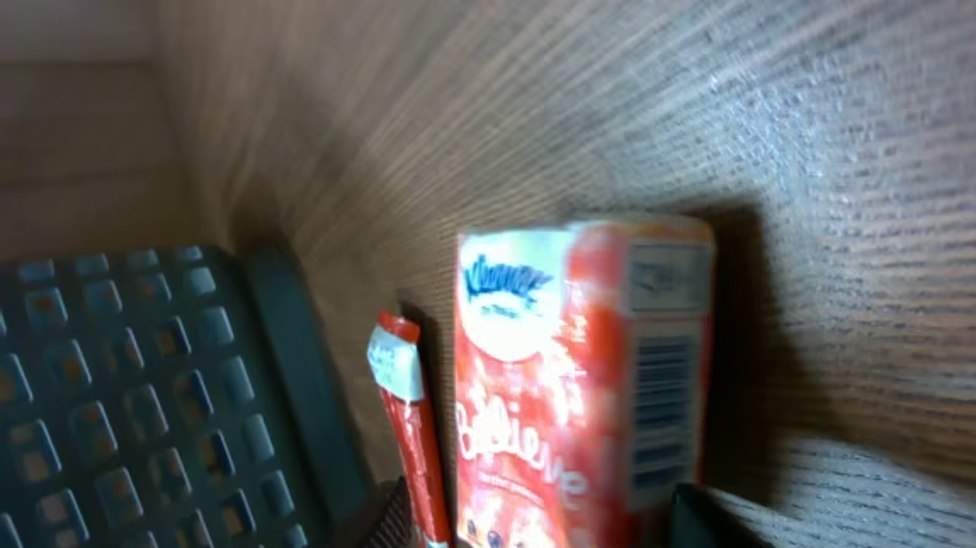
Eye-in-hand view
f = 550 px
Does reaching the red-and-white packet near (x=395, y=339) mean moving the hand left or right?
Answer:
Left
How deep is the red-and-white packet near (x=395, y=339) relative to the fingertips, in the gripper's pointing direction?
Answer:
0.111 m
